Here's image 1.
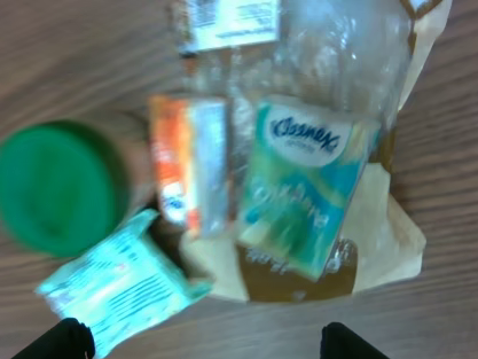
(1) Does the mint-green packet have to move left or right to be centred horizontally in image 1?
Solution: right
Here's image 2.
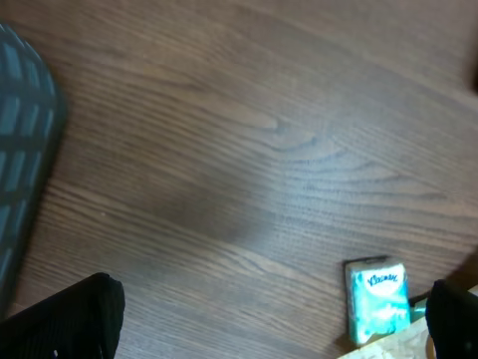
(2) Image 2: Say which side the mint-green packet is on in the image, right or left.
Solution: right
